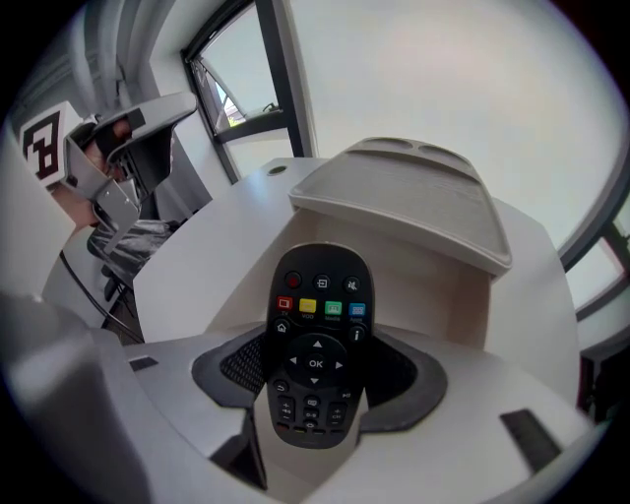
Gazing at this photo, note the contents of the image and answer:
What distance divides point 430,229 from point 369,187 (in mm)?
68

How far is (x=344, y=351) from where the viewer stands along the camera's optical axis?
7.9cm

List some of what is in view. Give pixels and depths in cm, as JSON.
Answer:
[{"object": "lid", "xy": [405, 191], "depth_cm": 12.0}, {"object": "black remote control", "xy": [318, 345], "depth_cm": 8.0}]

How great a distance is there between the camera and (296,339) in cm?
8.2

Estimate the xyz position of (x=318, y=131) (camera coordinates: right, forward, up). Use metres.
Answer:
(0.009, 0.667, 0.636)

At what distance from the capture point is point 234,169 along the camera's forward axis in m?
1.253

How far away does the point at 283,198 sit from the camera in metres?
0.301

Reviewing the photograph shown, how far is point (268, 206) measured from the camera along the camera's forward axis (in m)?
0.289

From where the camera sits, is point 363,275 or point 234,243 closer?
point 363,275

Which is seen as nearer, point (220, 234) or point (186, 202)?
point (220, 234)

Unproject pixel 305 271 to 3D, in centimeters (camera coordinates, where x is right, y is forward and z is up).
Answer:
(-0.7, 9.4, -1.3)

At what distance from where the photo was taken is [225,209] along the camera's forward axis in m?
0.313

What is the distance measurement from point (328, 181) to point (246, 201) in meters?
0.251

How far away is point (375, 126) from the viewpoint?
52.3 centimetres

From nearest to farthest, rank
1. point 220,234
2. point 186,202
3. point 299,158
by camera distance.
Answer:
point 220,234 < point 299,158 < point 186,202

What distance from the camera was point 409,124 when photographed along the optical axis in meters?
0.444

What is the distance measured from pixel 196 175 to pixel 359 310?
62.74 inches

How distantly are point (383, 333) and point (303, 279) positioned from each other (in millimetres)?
62
